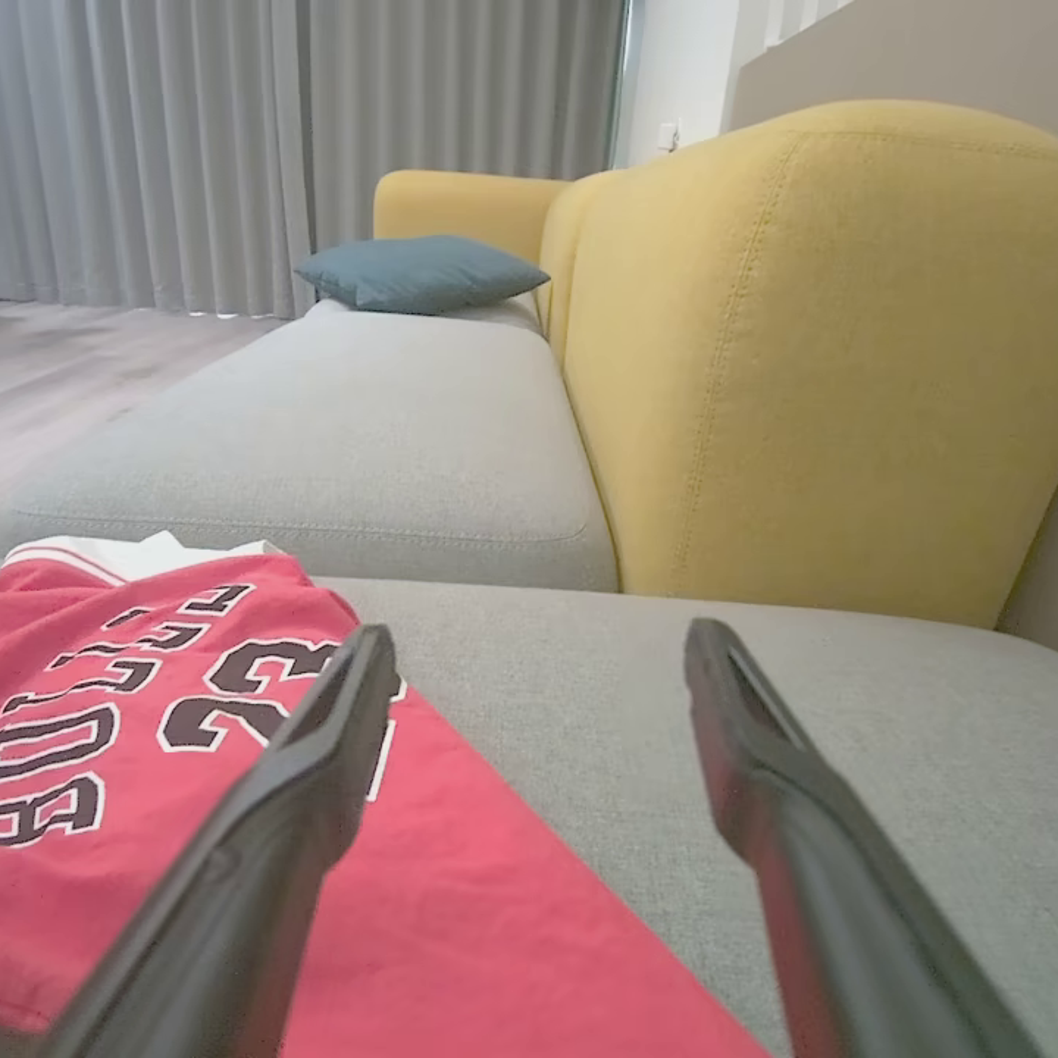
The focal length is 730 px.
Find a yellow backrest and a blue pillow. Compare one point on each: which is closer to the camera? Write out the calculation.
Yellow backrest: at (838, 321), depth: about 48.7 cm
Blue pillow: at (432, 274), depth: about 162.0 cm
Compare the depths: 48.7 < 162.0
Answer: yellow backrest
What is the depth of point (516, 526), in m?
0.643
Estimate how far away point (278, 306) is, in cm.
353.2
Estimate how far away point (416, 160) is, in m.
3.294
